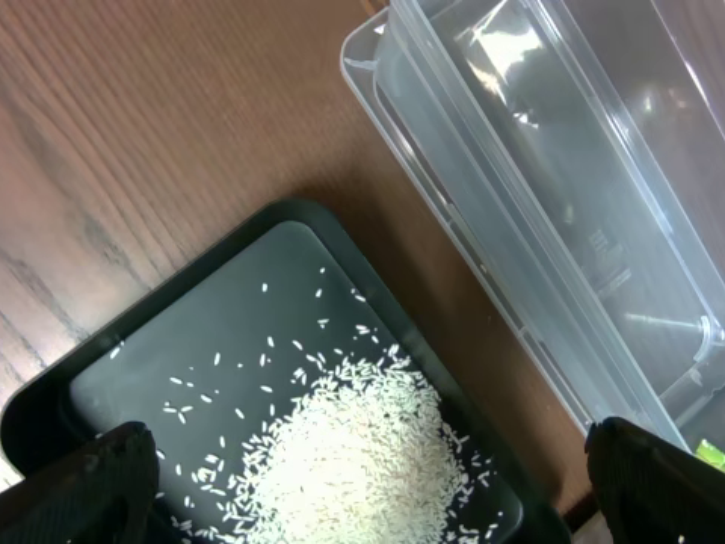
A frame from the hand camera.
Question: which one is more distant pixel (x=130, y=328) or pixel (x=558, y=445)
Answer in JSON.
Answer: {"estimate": "pixel (x=558, y=445)"}

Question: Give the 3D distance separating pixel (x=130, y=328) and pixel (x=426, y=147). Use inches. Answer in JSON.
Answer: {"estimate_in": 7.6}

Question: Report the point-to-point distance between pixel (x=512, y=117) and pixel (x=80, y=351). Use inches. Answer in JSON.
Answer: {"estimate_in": 11.0}

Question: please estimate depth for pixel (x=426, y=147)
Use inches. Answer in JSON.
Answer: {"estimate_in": 11.2}

